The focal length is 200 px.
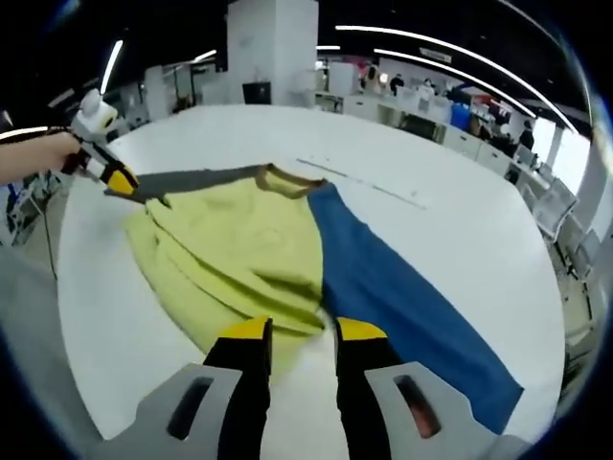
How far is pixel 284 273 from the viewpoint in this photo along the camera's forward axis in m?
0.193

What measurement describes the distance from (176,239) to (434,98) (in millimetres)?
2414

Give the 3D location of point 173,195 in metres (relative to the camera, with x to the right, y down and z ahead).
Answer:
(-0.226, -0.062, 0.301)

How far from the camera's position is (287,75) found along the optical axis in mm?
2241

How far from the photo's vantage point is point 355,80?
1.857 m

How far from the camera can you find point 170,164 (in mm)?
444

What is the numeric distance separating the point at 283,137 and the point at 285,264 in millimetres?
479

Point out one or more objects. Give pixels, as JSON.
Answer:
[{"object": "white pillar", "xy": [273, 49]}]

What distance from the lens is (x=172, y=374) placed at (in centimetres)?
12.2

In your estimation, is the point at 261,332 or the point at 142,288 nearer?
the point at 261,332

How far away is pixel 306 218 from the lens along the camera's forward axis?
10.71 inches

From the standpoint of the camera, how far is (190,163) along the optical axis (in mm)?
438

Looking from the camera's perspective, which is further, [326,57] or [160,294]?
[326,57]

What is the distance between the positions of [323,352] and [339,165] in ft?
1.216

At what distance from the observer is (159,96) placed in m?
3.610

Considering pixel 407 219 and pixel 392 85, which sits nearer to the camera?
pixel 407 219

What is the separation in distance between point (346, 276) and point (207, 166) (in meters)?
0.395

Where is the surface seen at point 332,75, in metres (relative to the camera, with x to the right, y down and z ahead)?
(0.345, -1.800, 1.830)
